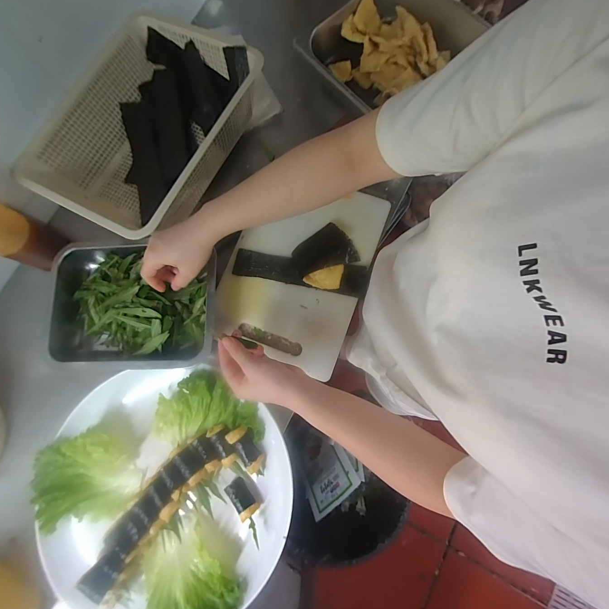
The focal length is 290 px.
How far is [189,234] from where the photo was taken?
0.36 m

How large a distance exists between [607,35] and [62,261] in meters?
0.61

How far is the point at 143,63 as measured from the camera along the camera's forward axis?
50.8 cm

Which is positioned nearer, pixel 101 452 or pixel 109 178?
pixel 101 452

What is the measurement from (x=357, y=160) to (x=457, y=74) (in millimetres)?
114

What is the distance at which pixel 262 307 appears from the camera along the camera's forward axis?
463mm

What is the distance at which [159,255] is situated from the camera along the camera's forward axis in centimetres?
37.2

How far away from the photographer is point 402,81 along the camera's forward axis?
501 mm

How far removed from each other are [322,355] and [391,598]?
1.33 m

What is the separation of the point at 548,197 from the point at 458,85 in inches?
4.28

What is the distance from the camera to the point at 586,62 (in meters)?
0.14

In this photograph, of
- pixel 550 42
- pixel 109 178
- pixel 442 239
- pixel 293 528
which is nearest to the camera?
pixel 550 42

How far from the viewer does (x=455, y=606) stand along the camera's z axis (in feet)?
3.84

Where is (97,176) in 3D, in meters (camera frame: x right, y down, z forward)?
(-0.351, -0.216, 0.511)

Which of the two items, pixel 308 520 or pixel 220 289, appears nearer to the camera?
pixel 220 289

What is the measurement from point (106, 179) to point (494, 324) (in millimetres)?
617

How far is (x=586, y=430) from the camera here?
156mm

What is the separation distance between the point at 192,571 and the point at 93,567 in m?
0.13

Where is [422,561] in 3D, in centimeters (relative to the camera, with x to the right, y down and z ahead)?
(50.0, 109.0, 123.2)

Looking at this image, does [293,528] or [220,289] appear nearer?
[220,289]

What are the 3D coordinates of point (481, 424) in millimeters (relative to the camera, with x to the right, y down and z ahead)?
(122, 83, 199)

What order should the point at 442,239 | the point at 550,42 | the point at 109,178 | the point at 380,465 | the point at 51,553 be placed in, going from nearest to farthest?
the point at 550,42 < the point at 442,239 < the point at 380,465 < the point at 51,553 < the point at 109,178

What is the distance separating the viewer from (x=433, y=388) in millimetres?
240
